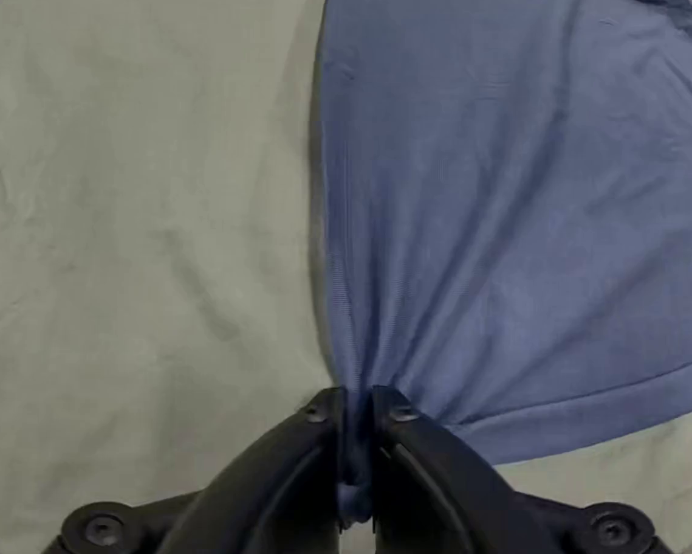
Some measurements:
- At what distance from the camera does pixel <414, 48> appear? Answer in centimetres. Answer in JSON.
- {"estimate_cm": 18.1}
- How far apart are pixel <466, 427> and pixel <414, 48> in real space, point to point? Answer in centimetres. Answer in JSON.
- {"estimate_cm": 21.7}
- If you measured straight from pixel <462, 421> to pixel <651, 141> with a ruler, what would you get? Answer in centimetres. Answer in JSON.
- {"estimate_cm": 23.7}
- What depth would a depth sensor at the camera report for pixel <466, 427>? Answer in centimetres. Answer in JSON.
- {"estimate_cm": 15.3}
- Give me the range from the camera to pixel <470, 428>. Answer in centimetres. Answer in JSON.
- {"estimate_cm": 15.3}
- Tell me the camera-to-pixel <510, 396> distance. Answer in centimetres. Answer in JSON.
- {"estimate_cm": 15.5}
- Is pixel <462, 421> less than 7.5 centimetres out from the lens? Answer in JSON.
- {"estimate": false}
